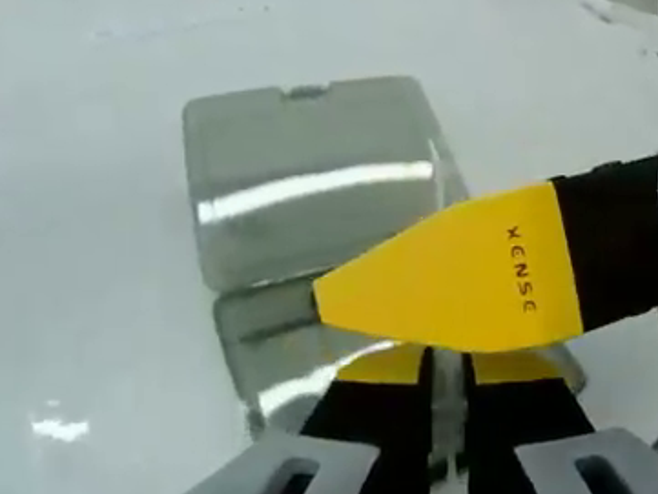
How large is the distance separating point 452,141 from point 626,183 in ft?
0.99

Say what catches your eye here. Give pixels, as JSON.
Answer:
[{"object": "broad white counter", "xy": [22, 208]}]

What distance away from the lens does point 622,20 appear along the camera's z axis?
68.9cm

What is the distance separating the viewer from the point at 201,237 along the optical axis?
203mm

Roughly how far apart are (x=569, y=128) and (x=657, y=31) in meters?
0.97

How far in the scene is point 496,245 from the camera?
0.190 ft

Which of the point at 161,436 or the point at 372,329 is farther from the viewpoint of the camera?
the point at 161,436

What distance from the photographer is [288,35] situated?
0.41 meters

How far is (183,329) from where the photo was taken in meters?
0.23

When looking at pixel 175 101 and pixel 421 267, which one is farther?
pixel 175 101

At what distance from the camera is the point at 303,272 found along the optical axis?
212mm

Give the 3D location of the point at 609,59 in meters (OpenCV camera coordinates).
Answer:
(0.500, -0.335, 0.505)

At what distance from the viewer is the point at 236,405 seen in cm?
20.4

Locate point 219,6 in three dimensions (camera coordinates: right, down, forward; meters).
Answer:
(-0.171, -0.308, 0.441)

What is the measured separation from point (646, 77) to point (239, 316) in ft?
2.54

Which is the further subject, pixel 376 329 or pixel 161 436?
pixel 161 436

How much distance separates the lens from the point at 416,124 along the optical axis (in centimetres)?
25.2
